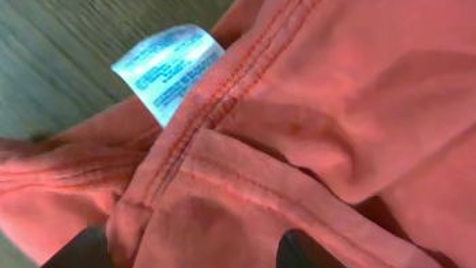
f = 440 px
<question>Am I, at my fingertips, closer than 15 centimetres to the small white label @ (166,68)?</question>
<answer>yes</answer>
